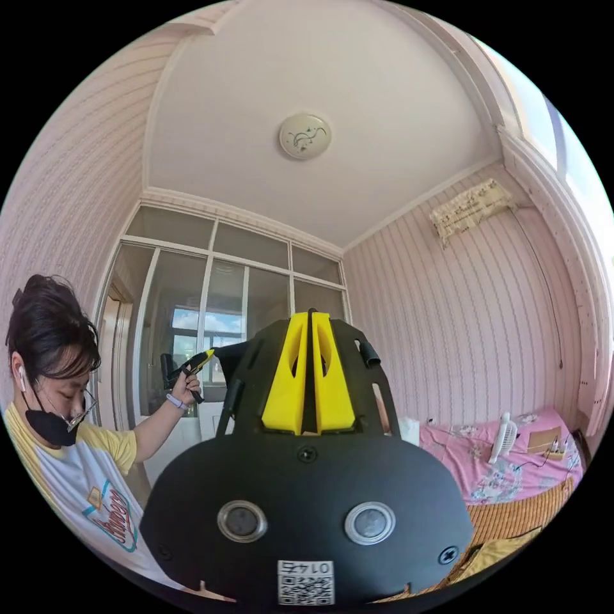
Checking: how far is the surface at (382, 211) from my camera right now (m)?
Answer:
1.91 meters
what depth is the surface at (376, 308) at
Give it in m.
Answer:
2.11 meters
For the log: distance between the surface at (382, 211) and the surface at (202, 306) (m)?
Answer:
2.32 meters
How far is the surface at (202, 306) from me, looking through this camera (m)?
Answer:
1.57 meters
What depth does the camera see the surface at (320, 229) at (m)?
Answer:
2.26 meters
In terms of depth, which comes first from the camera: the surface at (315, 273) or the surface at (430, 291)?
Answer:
The surface at (430, 291)
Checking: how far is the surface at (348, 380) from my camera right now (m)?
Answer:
0.07 meters
